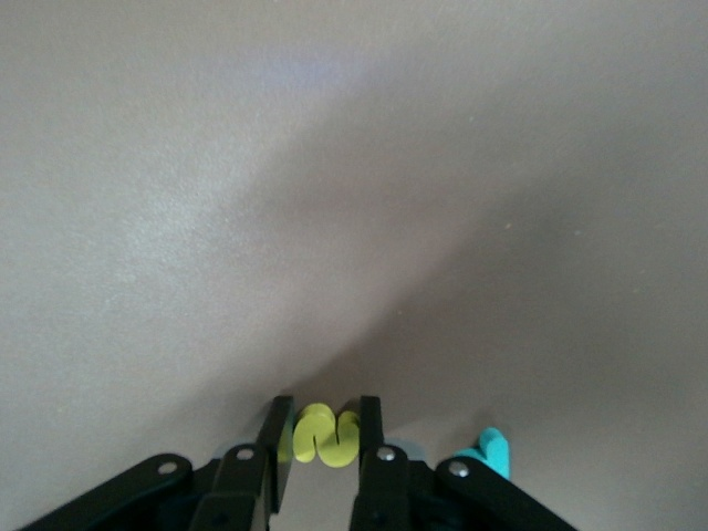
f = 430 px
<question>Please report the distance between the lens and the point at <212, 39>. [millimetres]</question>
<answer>143 mm.</answer>
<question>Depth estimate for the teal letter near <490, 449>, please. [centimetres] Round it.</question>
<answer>16 cm.</answer>
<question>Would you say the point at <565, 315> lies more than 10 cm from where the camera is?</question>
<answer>Yes.</answer>
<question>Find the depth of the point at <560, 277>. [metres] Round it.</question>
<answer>0.16 m.</answer>
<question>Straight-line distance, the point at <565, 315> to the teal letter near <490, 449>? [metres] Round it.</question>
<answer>0.06 m.</answer>
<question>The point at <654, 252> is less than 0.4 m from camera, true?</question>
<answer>Yes.</answer>
